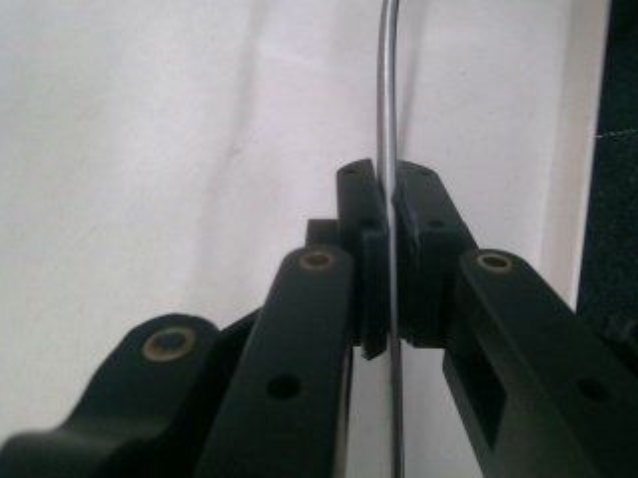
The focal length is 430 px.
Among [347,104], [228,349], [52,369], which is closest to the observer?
[228,349]

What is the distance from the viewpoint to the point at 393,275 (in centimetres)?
8.8

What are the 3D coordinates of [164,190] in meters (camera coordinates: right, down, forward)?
(-0.054, -0.017, 0.156)

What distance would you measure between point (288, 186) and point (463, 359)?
0.321ft

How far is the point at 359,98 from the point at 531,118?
72 millimetres

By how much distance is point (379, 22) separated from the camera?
0.171 meters

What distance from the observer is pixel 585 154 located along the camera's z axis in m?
0.161

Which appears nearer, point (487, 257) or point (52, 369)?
point (487, 257)

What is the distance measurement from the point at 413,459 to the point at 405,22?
0.550 feet

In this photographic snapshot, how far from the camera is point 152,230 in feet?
0.506

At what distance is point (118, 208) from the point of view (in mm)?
154

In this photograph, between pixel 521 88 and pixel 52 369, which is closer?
pixel 52 369

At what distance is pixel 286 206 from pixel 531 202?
0.319ft

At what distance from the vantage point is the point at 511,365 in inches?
2.33

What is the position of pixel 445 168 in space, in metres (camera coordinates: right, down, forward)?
(0.050, -0.028, 0.166)

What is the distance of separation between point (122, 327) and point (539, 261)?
0.154 meters

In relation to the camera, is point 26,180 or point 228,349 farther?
point 26,180

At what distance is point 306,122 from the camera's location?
0.164 m

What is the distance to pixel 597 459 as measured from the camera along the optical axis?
1.69 inches

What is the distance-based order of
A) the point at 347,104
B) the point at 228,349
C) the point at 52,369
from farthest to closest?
1. the point at 347,104
2. the point at 52,369
3. the point at 228,349

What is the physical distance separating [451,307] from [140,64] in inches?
5.64

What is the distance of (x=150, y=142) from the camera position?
0.520 ft

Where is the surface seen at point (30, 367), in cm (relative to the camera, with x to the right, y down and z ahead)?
(-9.2, 4.1, 14.5)
